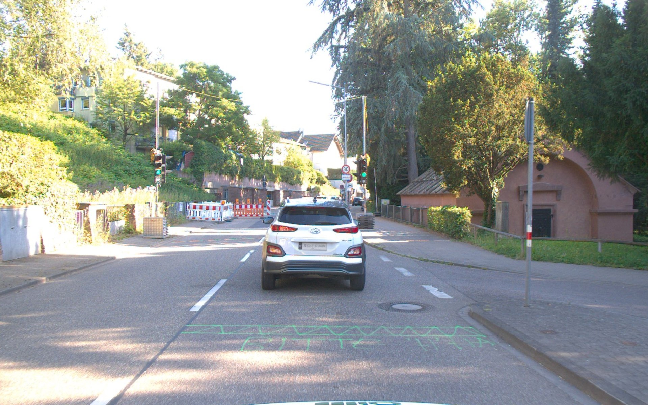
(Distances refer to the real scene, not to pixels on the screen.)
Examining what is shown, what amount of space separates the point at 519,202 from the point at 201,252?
53.8 feet

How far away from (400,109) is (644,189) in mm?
21938

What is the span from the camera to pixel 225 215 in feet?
114

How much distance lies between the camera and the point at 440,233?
2240 cm

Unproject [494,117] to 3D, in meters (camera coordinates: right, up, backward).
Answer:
(5.98, 2.81, -19.75)

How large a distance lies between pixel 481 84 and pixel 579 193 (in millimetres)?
9103

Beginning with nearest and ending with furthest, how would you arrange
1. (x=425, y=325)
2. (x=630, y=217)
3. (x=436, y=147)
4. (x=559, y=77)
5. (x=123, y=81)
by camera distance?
(x=425, y=325) → (x=559, y=77) → (x=436, y=147) → (x=630, y=217) → (x=123, y=81)

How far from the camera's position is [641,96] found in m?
12.8

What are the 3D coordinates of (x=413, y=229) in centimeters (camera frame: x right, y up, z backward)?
(385, -131, -2475)

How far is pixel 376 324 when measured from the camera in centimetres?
695

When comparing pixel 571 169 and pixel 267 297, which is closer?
pixel 267 297

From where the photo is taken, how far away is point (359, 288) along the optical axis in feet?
29.6

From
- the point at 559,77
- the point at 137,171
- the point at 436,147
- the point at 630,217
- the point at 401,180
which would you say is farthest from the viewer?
the point at 401,180

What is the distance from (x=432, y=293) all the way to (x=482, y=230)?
43.5 feet

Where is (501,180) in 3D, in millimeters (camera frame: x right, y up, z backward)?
(6945, 722, -22046)

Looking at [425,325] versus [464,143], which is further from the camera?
[464,143]

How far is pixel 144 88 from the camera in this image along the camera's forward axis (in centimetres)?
6210

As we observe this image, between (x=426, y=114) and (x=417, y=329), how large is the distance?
49.6ft

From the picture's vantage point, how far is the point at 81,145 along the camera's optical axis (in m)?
40.2

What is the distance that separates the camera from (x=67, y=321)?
7.26m

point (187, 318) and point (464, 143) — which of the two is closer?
point (187, 318)

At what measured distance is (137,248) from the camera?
59.7 ft

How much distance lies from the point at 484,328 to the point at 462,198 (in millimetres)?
19135
